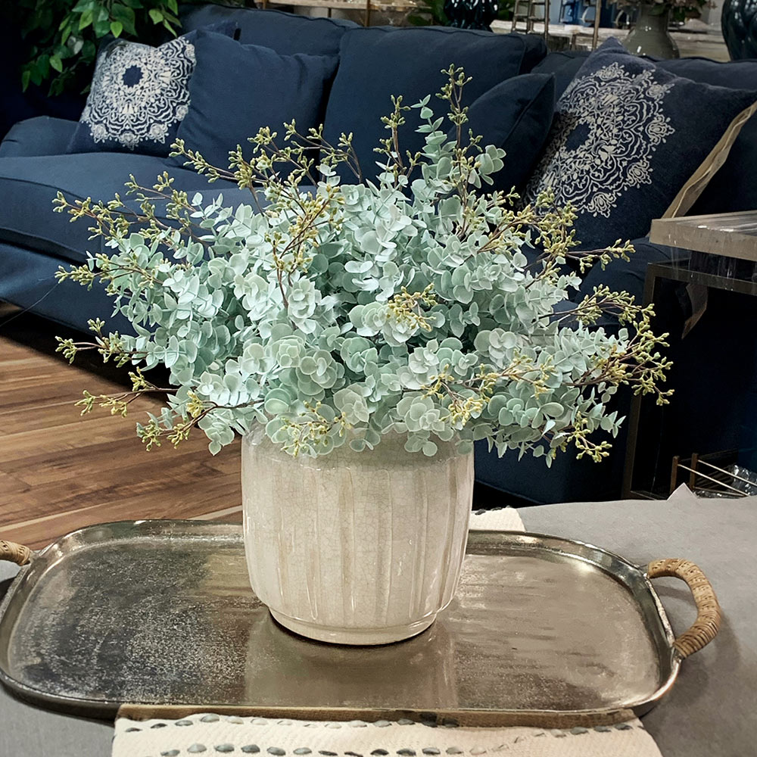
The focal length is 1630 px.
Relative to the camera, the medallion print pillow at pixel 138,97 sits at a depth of 459cm.
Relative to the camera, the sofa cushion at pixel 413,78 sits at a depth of 397cm.
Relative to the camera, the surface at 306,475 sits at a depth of 177cm.
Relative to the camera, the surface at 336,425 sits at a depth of 173cm.
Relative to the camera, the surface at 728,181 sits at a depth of 326cm.
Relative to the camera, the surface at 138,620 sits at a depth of 186cm.
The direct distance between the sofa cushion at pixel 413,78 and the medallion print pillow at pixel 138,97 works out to 98cm.
